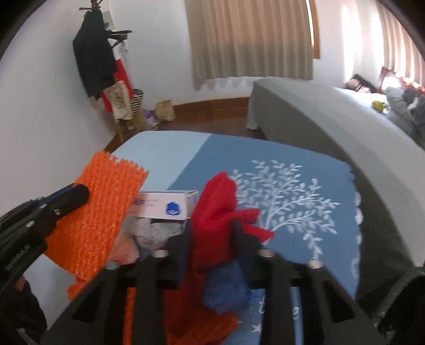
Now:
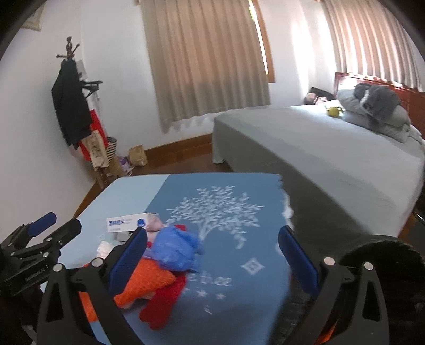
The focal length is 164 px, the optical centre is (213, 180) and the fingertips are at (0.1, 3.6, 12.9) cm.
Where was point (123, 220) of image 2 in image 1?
[145, 200]
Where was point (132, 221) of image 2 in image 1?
[158, 203]
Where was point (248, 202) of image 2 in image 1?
[321, 194]
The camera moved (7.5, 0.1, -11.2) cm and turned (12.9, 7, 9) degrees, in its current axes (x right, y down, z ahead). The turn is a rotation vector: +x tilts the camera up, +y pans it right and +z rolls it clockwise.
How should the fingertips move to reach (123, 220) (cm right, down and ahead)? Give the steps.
Match in image 1: (145, 200)
Lens distortion: too large to triangulate
Depth by eye ≈ 27.3 cm
Right of the camera ≈ -17.1 cm
Down from the camera ≈ 7.6 cm
Offset = (right, down, depth) − fingertips = (-17.1, 7.6, 27.3) − (0.1, 3.6, 12.9) = (-17.2, 4.0, 14.4) cm
Between the fingers? no
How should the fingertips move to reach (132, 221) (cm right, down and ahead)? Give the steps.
Match in image 1: (158, 203)
Lens distortion: too large to triangulate
Depth by eye ≈ 27.3 cm
Right of the camera ≈ -15.1 cm
Down from the camera ≈ 7.5 cm
Offset = (right, down, depth) − fingertips = (-15.1, 7.5, 27.3) − (0.1, 3.6, 12.9) = (-15.2, 3.9, 14.4) cm
Between the fingers? no
